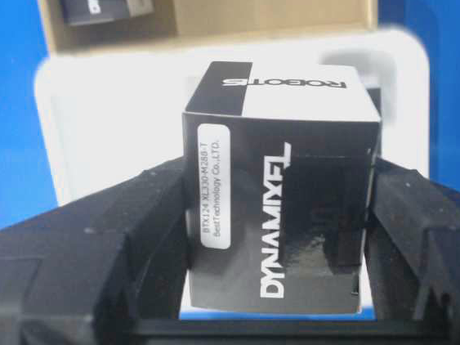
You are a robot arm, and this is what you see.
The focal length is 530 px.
Query: What would a ruler say the box at (x=280, y=136) is, lengthwise in inches? Digits only.
Result: 3
Query: 3in of clearance, enough for the box at (x=280, y=136)? (Y/N)
Result: Y
